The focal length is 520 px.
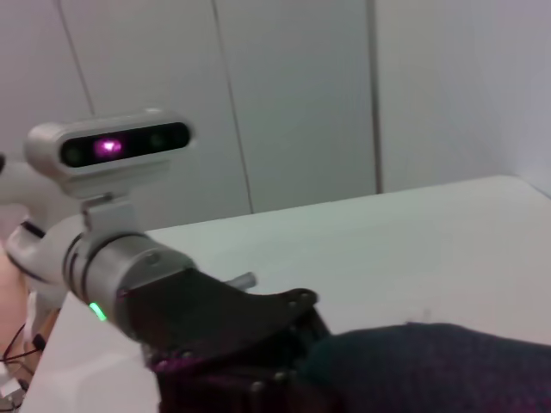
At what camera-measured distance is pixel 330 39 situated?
134.5 cm

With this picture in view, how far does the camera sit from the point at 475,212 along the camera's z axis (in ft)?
2.157

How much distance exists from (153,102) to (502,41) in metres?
0.966

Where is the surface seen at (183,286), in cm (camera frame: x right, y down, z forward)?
(-5.3, 4.2, 28.3)

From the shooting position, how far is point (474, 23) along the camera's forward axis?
763 millimetres

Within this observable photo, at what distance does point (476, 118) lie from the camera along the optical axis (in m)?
0.828

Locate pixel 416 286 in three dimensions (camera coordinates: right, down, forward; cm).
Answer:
(13.9, 8.0, 53.9)

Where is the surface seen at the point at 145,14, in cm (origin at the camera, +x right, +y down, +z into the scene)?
(-33.9, -48.4, 130.5)

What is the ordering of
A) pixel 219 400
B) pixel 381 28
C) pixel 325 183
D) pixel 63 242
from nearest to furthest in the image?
pixel 219 400 → pixel 63 242 → pixel 381 28 → pixel 325 183

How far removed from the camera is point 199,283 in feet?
0.932

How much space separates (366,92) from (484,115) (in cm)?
64.8

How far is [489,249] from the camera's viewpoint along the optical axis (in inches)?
22.96

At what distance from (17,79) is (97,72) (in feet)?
0.692

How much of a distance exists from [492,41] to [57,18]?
3.471ft

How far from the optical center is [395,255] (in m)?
0.590

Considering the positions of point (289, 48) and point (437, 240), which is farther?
point (289, 48)

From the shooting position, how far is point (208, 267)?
2.004 feet

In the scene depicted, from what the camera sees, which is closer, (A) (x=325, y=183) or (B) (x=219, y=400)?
(B) (x=219, y=400)

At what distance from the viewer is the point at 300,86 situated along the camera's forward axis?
1.403 m

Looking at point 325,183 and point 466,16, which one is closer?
point 466,16

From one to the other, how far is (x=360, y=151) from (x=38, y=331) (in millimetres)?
1160

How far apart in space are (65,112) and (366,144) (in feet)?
2.741

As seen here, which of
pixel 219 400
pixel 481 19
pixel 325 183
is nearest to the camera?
pixel 219 400
